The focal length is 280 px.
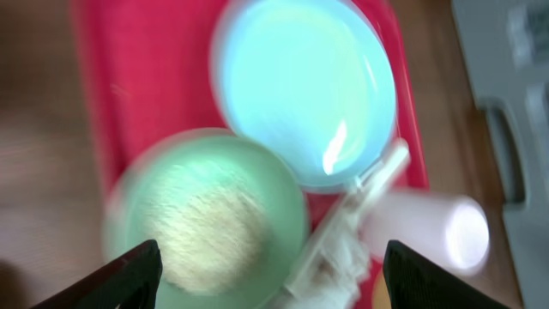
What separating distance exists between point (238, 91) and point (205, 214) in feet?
0.34

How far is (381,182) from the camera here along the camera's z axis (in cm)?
28.3

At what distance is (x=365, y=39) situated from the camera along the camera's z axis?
28.1cm

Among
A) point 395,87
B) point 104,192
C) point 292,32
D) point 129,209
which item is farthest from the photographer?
point 395,87

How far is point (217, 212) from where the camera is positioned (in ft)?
0.70

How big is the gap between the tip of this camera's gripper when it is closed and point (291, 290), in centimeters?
11.4

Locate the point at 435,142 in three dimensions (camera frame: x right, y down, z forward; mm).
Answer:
(200, -16, 345)

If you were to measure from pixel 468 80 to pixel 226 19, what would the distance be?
13.79 inches

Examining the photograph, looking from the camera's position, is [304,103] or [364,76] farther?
[364,76]

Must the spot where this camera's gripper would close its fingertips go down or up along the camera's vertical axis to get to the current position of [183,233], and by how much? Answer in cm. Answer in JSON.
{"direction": "down", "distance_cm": 2.2}

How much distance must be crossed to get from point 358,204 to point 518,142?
0.856 feet

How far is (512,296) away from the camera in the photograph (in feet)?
1.28

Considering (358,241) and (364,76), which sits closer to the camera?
(358,241)

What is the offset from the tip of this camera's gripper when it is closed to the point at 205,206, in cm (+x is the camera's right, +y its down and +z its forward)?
(-5.1, 0.5, 11.4)

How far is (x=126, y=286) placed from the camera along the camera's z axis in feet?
0.24

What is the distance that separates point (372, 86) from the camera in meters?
0.29

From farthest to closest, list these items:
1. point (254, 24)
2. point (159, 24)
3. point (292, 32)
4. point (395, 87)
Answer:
1. point (395, 87)
2. point (292, 32)
3. point (254, 24)
4. point (159, 24)

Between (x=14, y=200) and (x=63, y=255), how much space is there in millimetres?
44

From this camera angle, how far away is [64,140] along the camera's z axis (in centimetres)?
18.2

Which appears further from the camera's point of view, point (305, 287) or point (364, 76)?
point (364, 76)

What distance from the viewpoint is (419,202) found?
242mm

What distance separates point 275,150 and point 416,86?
214mm

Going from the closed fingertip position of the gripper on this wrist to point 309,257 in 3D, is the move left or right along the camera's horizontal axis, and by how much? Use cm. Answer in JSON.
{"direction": "right", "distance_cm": 2.9}

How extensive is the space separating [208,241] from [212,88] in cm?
11.9

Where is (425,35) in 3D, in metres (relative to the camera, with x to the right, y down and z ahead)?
(0.193, -0.154, 0.356)

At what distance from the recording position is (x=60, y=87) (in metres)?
0.18

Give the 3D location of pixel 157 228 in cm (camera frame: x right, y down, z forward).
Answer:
(-8.1, 5.1, 19.2)
